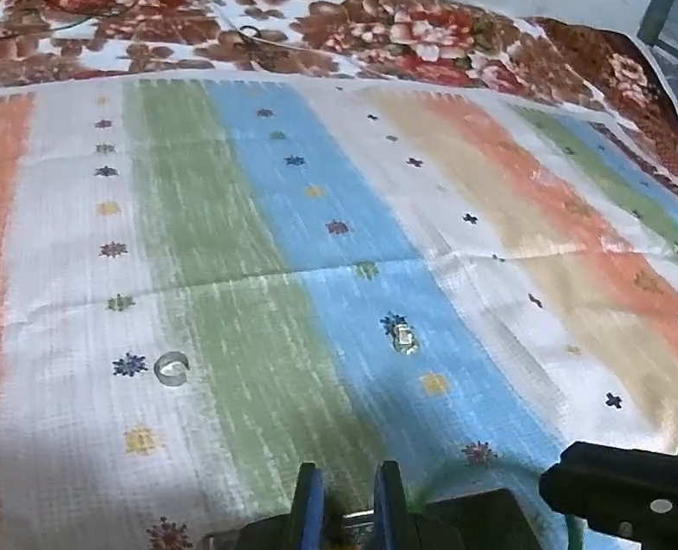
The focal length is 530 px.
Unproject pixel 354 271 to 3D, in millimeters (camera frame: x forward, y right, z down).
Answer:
(424, 12, -3)

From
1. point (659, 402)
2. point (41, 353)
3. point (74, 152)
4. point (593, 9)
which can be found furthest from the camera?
point (593, 9)

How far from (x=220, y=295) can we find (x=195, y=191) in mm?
141

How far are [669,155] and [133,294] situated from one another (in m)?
1.08

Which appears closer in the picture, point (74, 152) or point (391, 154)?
point (74, 152)

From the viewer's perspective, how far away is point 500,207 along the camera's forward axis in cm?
56.5

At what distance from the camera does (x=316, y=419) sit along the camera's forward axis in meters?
0.31

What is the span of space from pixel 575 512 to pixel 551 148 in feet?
2.35

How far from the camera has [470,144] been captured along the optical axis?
685mm

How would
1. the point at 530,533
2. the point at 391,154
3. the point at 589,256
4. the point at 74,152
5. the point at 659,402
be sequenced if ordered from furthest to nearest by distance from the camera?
the point at 391,154, the point at 589,256, the point at 74,152, the point at 659,402, the point at 530,533

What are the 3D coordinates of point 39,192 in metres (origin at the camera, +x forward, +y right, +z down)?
(0.424, -0.268, -0.082)

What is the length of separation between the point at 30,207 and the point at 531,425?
1.436 feet

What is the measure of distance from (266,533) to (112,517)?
0.624 ft

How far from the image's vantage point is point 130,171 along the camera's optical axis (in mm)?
476

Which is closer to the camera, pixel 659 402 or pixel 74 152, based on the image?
pixel 659 402

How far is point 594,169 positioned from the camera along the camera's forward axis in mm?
760

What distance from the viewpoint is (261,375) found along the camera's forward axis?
0.33 metres

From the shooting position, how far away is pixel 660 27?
1245mm

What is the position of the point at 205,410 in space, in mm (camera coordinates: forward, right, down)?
(297, -78, 78)

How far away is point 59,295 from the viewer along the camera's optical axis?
34.0 cm

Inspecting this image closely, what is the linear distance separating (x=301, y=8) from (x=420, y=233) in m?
0.66

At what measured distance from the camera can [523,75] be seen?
102.2 centimetres

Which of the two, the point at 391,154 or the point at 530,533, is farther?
the point at 391,154
